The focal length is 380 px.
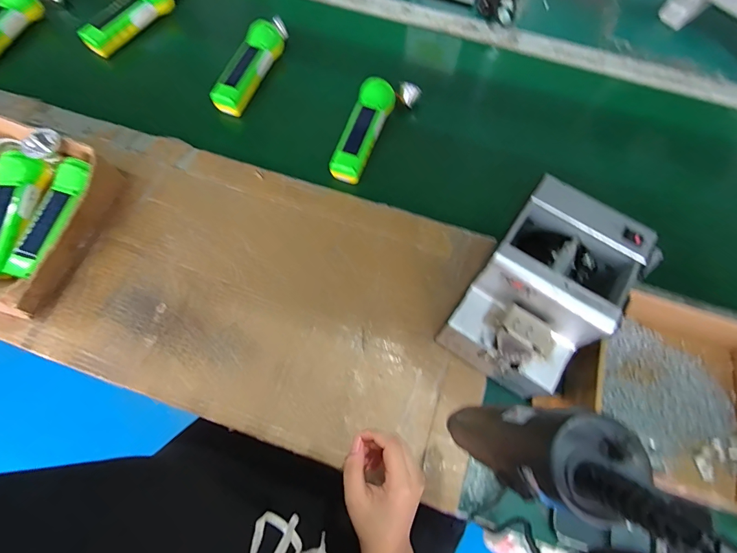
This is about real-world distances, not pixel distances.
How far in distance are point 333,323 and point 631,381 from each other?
1.189ft

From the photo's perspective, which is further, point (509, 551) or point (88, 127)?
point (509, 551)

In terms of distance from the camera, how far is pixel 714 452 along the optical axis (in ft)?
1.364

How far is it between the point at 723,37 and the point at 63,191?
109.1 centimetres

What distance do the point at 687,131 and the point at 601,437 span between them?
0.839 metres

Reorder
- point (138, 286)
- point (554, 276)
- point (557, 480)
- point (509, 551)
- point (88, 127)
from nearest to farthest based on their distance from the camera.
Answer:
point (557, 480) → point (554, 276) → point (138, 286) → point (88, 127) → point (509, 551)

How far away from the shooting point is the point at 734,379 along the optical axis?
449 mm

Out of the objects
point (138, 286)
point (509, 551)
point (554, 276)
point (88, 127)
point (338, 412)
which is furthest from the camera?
point (509, 551)

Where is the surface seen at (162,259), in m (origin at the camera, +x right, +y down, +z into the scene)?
(-0.275, -0.022, 0.505)

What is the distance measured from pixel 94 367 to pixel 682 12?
3.660 feet

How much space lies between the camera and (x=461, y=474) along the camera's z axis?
0.413 meters

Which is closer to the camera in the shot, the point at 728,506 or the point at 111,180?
the point at 728,506

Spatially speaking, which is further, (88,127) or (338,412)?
(88,127)

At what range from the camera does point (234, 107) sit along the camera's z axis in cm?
59.5

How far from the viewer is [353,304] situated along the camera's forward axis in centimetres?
48.7

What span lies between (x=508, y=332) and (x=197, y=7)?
80.4cm

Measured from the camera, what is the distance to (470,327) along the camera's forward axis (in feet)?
1.311

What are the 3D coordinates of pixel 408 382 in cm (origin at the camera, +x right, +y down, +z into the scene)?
(4.8, 12.6, 44.9)

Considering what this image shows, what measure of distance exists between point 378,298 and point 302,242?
13.2cm

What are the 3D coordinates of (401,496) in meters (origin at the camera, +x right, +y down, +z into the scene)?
(0.029, 0.194, 0.334)

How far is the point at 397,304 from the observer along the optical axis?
1.596ft

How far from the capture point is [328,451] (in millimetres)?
424

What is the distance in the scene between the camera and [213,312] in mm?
480
